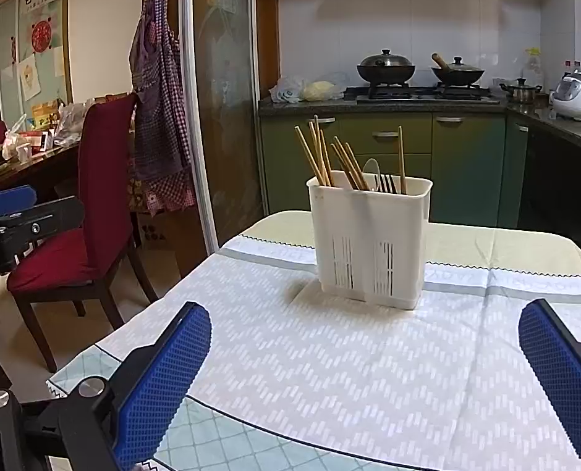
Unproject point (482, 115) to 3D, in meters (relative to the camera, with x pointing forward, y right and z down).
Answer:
(1.665, 0.950, -0.599)

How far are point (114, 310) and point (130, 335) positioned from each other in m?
0.930

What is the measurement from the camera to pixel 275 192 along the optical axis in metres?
2.083

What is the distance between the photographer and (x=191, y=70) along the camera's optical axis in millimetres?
1124

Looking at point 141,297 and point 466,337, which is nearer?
point 466,337

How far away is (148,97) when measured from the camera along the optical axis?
51.76 inches

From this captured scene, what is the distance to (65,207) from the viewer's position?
0.635 feet

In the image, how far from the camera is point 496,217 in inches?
74.73

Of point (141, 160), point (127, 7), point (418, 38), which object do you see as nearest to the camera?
point (141, 160)

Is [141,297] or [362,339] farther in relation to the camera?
[141,297]

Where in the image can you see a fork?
(385, 183)

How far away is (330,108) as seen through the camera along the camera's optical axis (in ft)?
5.936

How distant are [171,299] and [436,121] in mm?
1629

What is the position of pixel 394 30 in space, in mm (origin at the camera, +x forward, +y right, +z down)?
(2039, 602, -1264)

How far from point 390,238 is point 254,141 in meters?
1.616

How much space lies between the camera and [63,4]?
7.505ft

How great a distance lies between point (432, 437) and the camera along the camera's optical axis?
0.290 metres

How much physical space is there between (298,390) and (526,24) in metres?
2.572
